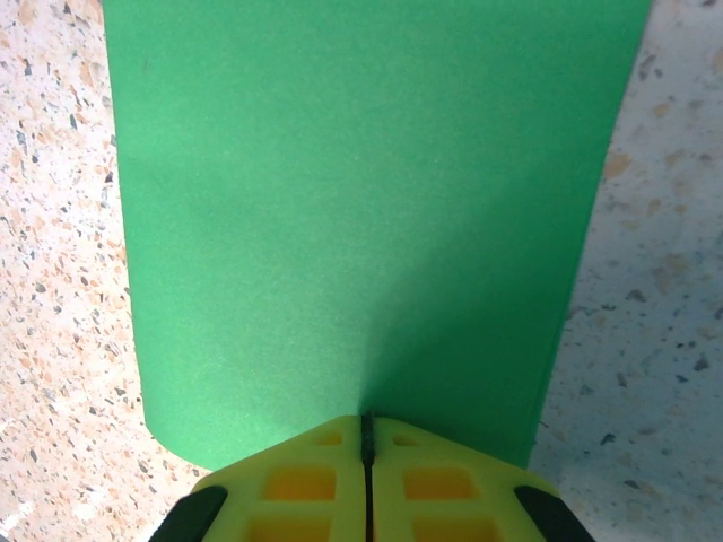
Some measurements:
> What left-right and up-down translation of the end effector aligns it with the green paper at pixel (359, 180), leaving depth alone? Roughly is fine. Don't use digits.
zero centimetres to the left; five centimetres up
